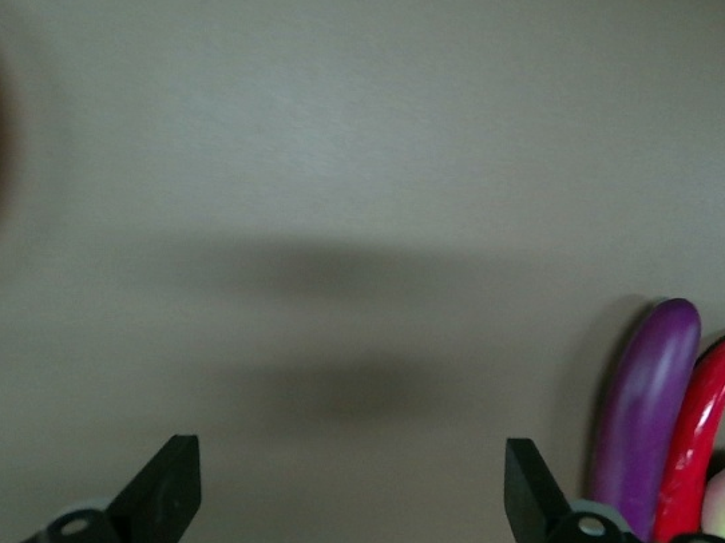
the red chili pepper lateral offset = Right 8.4 inches.
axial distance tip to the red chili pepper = 5.9 inches.
